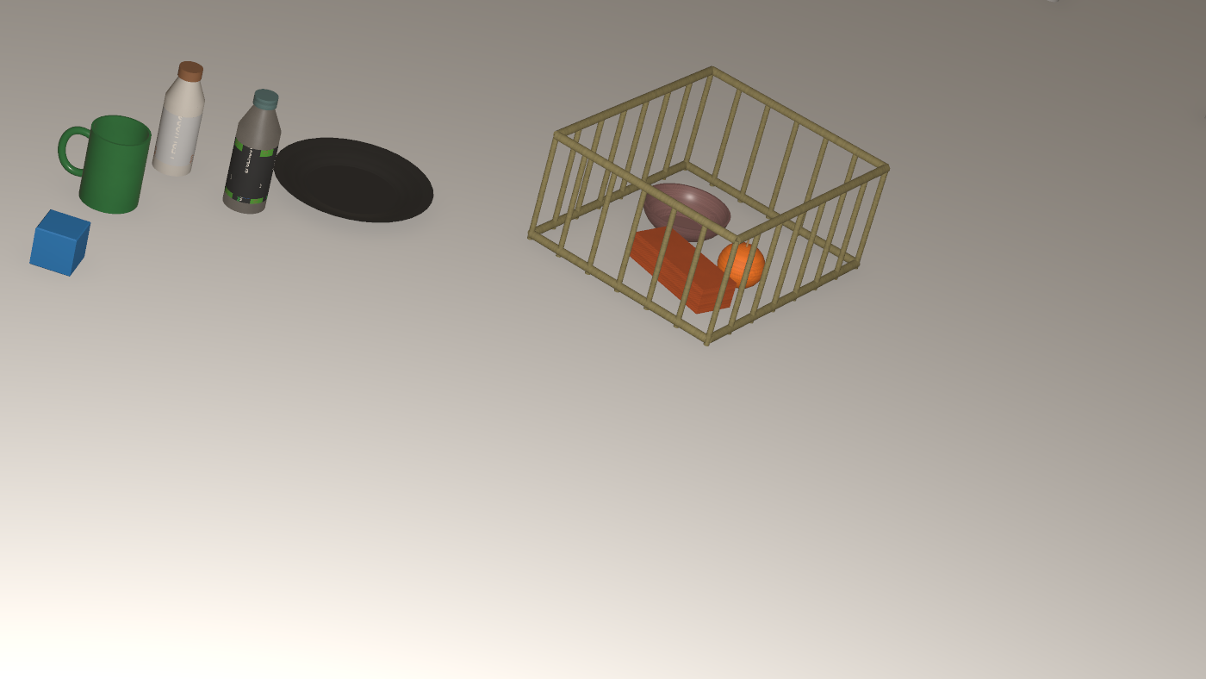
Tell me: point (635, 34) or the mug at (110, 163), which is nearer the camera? mug at (110, 163)
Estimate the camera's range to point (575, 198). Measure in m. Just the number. 4.62
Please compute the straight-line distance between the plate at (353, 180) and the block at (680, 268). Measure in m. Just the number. 0.44
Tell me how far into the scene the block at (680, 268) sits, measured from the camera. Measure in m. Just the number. 4.64
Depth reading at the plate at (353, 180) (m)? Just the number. 4.70
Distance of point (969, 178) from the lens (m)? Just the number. 5.12
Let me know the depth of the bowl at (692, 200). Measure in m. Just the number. 4.83
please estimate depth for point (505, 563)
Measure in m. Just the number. 4.06
